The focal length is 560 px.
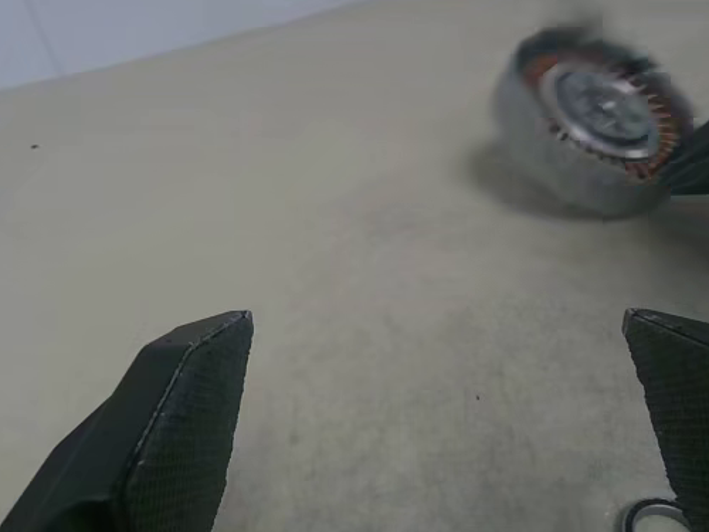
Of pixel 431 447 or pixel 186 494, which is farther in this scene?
pixel 431 447

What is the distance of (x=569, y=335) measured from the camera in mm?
182

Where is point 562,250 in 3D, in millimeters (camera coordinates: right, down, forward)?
(82, -6, 219)

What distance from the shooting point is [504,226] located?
0.237 meters

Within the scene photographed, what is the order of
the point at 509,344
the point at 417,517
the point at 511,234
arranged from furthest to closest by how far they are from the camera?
1. the point at 511,234
2. the point at 509,344
3. the point at 417,517

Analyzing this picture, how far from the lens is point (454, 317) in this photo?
0.195 metres

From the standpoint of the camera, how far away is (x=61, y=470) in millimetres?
61

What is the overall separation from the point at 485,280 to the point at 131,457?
0.547 feet

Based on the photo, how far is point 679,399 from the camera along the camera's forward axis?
8.4 cm

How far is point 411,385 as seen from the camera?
17.4cm

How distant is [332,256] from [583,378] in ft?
0.361

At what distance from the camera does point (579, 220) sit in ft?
0.768

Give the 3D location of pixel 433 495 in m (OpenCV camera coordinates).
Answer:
(0.021, 0.060, 0.144)

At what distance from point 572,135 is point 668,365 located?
0.496 ft

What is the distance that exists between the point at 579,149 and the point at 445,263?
0.223ft

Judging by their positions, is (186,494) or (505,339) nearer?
(186,494)

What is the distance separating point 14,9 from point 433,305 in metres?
0.514

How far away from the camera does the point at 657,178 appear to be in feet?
0.712

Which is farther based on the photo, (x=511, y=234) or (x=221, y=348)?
(x=511, y=234)

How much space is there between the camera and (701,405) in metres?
0.077

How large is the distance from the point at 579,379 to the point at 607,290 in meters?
0.046

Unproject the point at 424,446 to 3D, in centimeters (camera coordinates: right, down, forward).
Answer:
(2.0, 5.1, 15.6)

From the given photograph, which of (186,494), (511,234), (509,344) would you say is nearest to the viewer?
(186,494)
